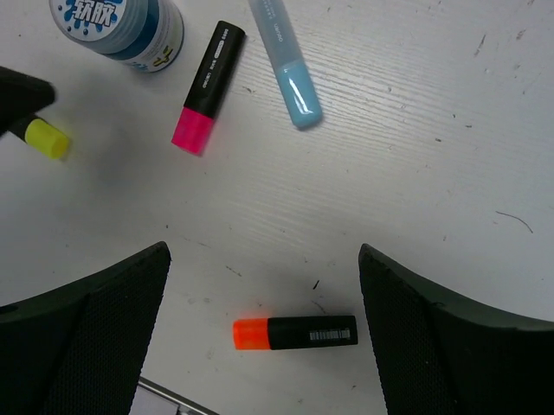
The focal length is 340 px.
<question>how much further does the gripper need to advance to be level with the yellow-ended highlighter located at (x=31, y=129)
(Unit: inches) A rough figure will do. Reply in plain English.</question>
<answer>Only counting the approach direction, the yellow-ended highlighter located at (x=31, y=129) is forward of the fingertip plane by 7in.</answer>
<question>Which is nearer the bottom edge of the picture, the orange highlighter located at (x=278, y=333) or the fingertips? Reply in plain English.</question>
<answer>The orange highlighter located at (x=278, y=333) is nearer the bottom of the picture than the fingertips.</answer>
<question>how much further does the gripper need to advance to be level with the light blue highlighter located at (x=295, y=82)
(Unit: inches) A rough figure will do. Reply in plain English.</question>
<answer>Only counting the approach direction, the light blue highlighter located at (x=295, y=82) is forward of the fingertip plane by 6in.</answer>
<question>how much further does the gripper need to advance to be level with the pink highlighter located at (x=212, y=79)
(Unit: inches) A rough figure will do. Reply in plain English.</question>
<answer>Only counting the approach direction, the pink highlighter located at (x=212, y=79) is forward of the fingertip plane by 7in.</answer>
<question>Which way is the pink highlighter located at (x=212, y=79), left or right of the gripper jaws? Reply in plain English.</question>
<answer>For alignment with the pink highlighter located at (x=212, y=79), the direction of travel is left.</answer>
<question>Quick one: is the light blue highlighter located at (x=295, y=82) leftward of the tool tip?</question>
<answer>no</answer>
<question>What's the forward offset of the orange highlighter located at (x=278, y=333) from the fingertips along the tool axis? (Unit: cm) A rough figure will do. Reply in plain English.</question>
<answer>Ignoring sideways offset, the orange highlighter located at (x=278, y=333) is ahead of the fingertips along the gripper's pointing direction by 2cm.</answer>
